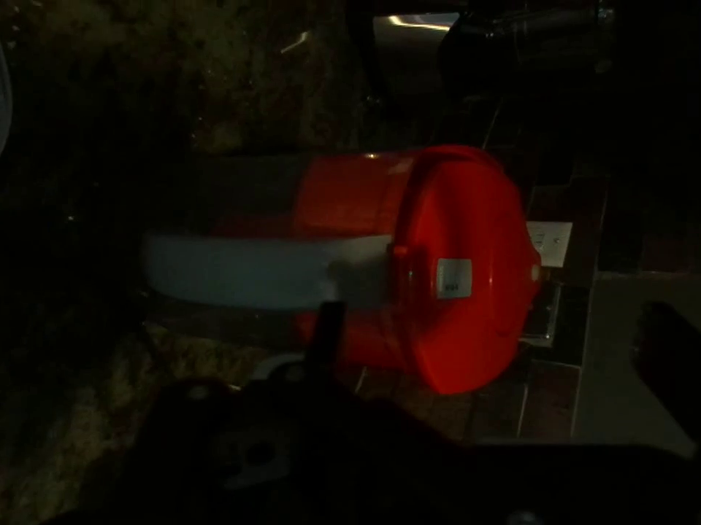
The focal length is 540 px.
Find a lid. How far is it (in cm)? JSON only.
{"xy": [466, 256], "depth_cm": 30.0}
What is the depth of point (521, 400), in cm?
55.3
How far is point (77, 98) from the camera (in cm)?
36.6
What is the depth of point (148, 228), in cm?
36.9
